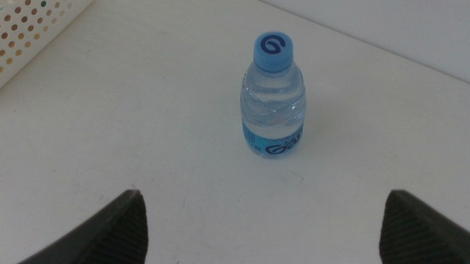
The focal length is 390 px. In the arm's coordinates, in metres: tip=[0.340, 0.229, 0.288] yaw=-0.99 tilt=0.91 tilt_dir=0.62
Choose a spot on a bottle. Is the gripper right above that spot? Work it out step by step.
Bottle: pixel (272, 89)
Spot straight below the gripper: below the image
Gap right in the image ~ 0.010 m
Gap up in the image ~ 0.165 m
Image right, in the arm's axes = (cos(yaw), sin(yaw)) = (cos(-0.99), sin(-0.99)) = (0.549, -0.836)
Image up, in the arm's axes = (-sin(yaw), cos(yaw)) = (0.836, 0.549)
Move = gap right * image right + gap up * image up = 0.010 * (0.549, -0.836) + 0.165 * (0.836, 0.549) = (0.143, 0.082) m
Target = tip + move = (0.340, 0.229) + (0.143, 0.082) = (0.483, 0.311) m
Distance to move = sqrt(0.143**2 + 0.082**2) = 0.165 m
Lined up (within 0.02 m)? 0.165 >= 0.02, so no
